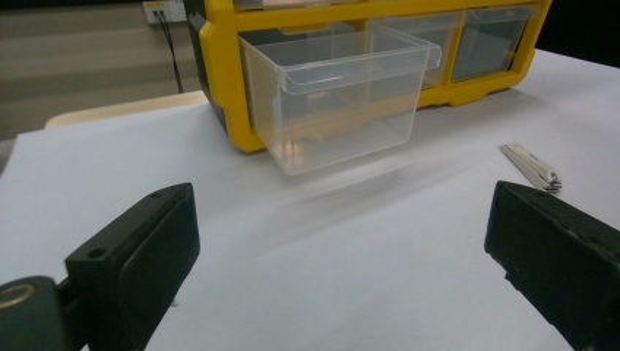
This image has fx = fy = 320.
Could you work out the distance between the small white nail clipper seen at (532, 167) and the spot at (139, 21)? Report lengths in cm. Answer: 135.7
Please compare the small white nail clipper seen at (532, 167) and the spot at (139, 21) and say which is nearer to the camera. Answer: small white nail clipper seen at (532, 167)
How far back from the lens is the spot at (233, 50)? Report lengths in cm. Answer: 23.5
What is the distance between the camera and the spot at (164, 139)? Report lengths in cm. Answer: 31.9
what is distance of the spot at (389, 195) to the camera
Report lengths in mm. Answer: 250
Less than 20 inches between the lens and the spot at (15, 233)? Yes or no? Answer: Yes
